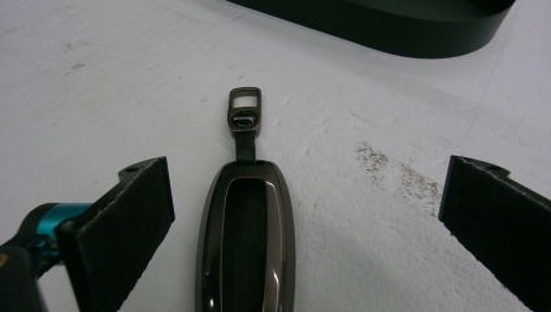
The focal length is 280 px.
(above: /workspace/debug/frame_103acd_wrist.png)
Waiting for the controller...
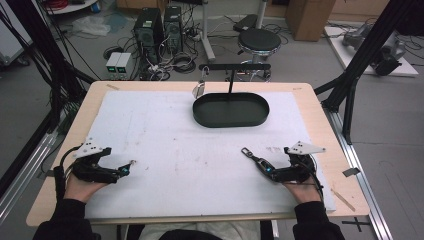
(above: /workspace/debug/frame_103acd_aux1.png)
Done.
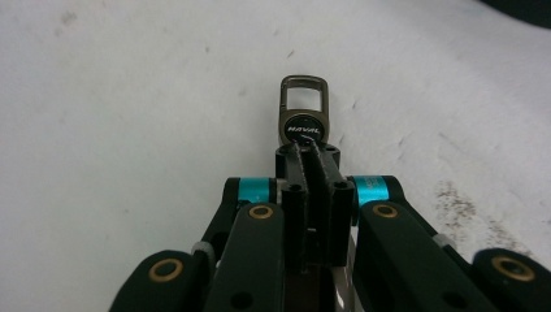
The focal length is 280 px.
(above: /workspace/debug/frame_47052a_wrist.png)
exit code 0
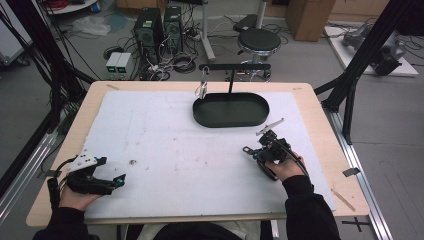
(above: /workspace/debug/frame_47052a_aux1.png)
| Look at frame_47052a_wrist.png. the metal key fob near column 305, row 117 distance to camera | 4 inches |
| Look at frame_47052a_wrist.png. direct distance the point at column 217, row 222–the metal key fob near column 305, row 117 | 2 inches |
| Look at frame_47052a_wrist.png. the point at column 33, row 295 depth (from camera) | 5 inches |
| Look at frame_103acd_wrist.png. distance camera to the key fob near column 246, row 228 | 5 inches |
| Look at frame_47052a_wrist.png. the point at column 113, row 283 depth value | 5 inches |
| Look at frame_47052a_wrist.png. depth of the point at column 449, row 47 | 6 inches |
